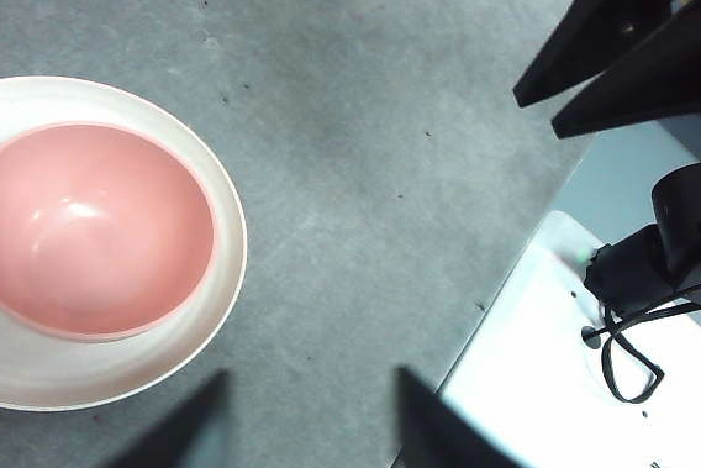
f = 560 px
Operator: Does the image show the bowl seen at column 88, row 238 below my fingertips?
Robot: No.
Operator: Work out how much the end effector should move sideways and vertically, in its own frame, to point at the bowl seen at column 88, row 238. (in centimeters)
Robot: Left 13.3 centimeters; down 3.8 centimeters.
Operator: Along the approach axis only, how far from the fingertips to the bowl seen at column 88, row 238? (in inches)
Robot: Around 8.0 inches.
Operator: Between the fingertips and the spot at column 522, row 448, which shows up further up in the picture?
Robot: The fingertips.
